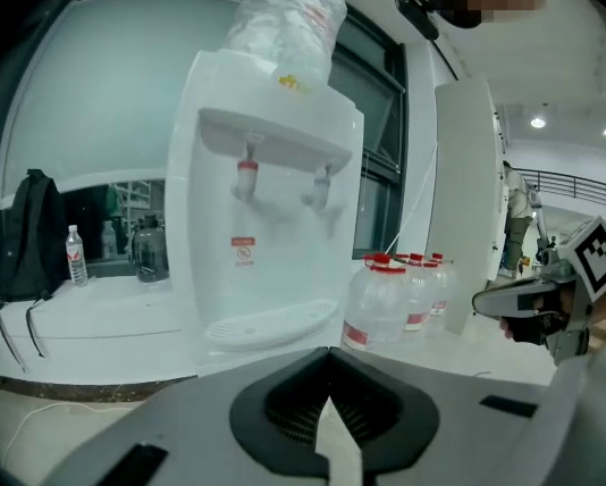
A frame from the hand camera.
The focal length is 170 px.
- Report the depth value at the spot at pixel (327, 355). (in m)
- 0.092 m
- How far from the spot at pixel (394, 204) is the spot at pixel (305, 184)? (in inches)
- 49.1 in
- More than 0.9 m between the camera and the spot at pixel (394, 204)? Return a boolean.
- True
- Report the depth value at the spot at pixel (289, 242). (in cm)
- 28.9 cm
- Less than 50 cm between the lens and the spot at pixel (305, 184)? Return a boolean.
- True
